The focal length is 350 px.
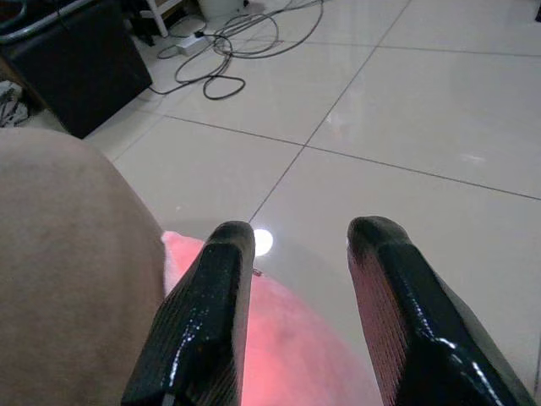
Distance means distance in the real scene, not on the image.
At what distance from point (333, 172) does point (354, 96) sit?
306 millimetres

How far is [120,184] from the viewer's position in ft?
1.440

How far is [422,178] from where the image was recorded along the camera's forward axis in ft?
2.597

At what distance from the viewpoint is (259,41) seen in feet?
4.513

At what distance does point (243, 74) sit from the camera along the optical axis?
1.229 m

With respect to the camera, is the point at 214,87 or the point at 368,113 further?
the point at 214,87

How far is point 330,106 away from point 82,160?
73.8 cm

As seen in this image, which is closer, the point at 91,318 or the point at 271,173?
the point at 91,318

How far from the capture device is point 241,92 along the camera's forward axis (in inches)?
45.61

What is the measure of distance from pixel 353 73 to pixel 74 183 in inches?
36.84

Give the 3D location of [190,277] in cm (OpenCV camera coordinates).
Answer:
(-1.6, 1.5, 6.9)

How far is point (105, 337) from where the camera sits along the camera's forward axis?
27.0 centimetres

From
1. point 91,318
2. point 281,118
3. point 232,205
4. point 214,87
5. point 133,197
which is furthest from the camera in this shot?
point 214,87

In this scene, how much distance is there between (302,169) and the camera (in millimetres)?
880

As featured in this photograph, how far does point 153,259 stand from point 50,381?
0.434 ft

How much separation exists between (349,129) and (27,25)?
97.8cm

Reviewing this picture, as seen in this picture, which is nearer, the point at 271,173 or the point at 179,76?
the point at 271,173

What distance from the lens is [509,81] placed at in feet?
3.029

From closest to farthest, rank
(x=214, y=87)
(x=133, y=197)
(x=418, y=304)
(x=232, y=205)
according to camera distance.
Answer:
1. (x=418, y=304)
2. (x=133, y=197)
3. (x=232, y=205)
4. (x=214, y=87)

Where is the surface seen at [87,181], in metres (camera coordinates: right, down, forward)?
(-0.211, -0.025, 0.401)

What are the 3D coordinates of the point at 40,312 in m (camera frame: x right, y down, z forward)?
(-0.178, 0.085, 0.270)

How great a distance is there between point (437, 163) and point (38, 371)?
823 mm

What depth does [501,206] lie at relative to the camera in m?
0.705
